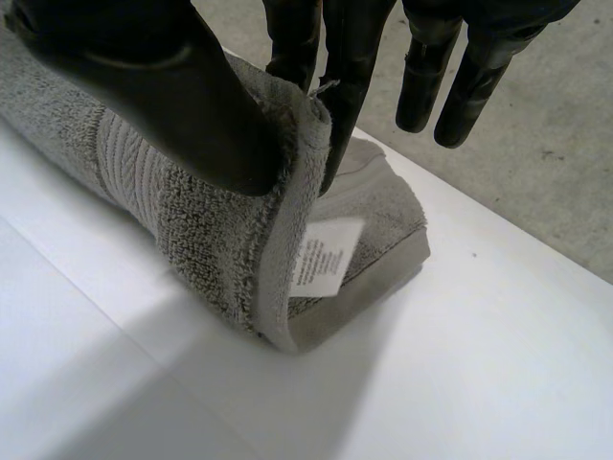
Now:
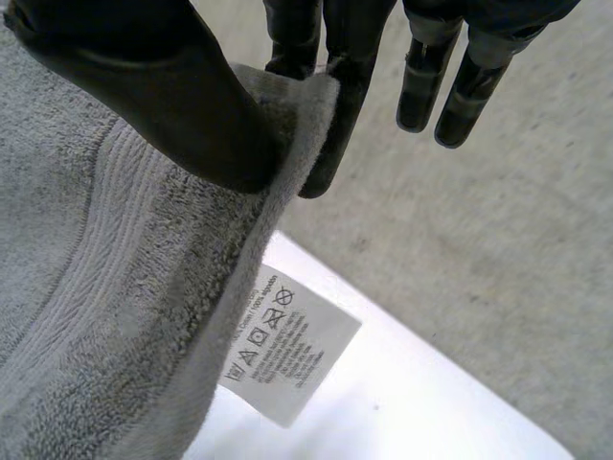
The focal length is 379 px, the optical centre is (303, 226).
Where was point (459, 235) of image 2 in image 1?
[534, 79]
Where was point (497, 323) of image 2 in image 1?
[573, 179]
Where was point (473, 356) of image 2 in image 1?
[541, 218]
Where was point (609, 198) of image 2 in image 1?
out of view
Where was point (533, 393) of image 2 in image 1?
[609, 251]
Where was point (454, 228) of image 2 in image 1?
[529, 72]
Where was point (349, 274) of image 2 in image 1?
[397, 142]
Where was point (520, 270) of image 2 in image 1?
[610, 113]
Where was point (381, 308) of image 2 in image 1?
[435, 176]
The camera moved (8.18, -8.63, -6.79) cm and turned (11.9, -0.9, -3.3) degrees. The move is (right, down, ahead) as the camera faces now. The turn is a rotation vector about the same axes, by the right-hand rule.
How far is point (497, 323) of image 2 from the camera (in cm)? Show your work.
Match in image 1: (573, 179)
Lens distortion: small
With the camera's turn undone = (573, 179) rotated by (-11.9, 0.9, 3.3) degrees = (582, 274)
Disparity in x = 582 - 497 = 85 px
Pixels from centre = 582 - 303 = 279 px
Depth = (focal length * move right - pixels from centre * move ahead) / disparity = (379 * 8.18 - 279 * (-6.79)) / 85 = (3100.22 - (-1894.41)) / 85 = 4994.63 / 85 = 58.8 cm
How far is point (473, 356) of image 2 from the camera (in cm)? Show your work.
Match in image 1: (541, 218)
Lens distortion: small
With the camera's turn undone = (541, 218) rotated by (-11.9, 0.9, 3.3) degrees = (552, 312)
Disparity in x = 552 - 473 = 79 px
Pixels from centre = 552 - 303 = 249 px
Depth = (focal length * move right - pixels from centre * move ahead) / disparity = (379 * 8.18 - 249 * (-6.79)) / 79 = (3100.22 - (-1690.71)) / 79 = 4790.93 / 79 = 60.6 cm
